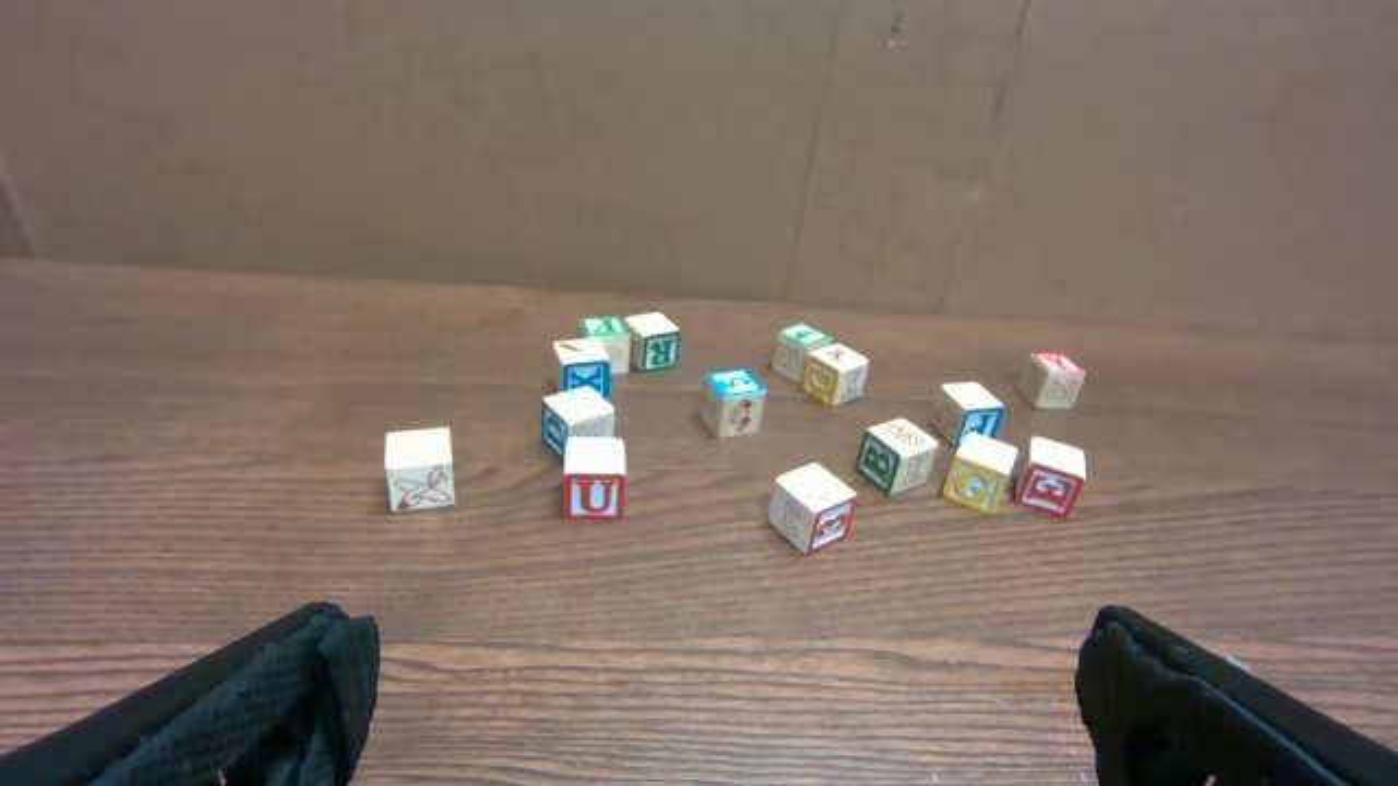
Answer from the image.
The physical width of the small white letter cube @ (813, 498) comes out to 4.6cm.
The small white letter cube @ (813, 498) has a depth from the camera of 35.0cm.
